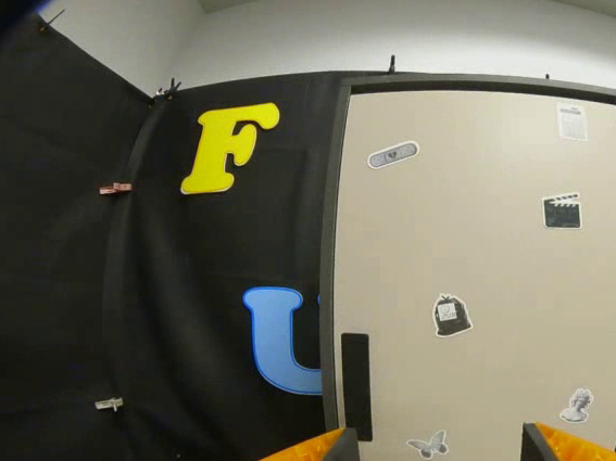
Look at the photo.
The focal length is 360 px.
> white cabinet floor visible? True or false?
False
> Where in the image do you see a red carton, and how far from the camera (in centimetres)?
Not found
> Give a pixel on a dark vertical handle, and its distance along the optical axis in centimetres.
(x=355, y=385), 37 centimetres
